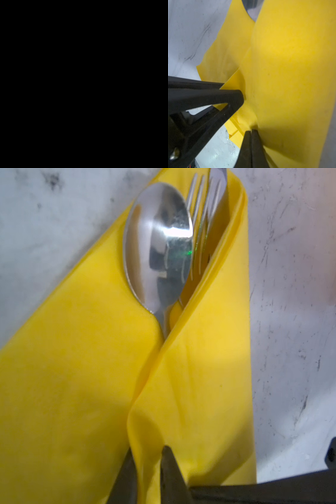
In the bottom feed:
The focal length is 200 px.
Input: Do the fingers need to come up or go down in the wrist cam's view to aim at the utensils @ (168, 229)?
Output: up
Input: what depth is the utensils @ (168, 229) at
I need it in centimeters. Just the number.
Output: 8.1
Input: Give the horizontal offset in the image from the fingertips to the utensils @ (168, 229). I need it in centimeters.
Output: 0.8 right
